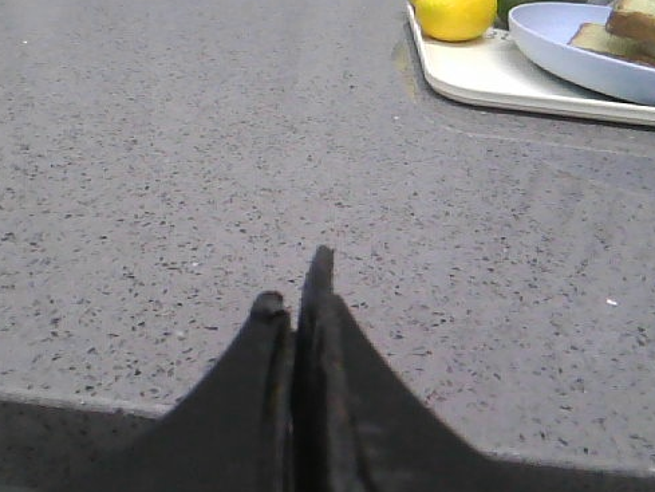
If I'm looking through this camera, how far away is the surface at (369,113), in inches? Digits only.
15.6
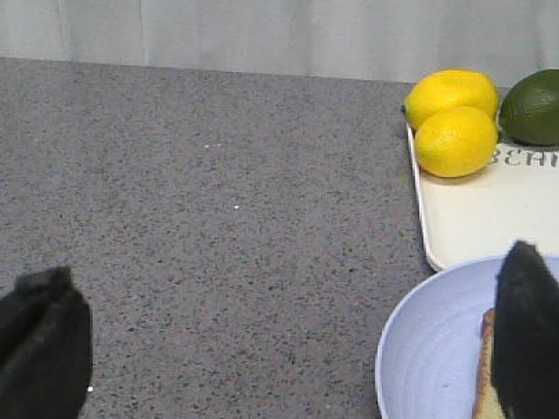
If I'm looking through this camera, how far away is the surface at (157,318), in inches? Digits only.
16.4
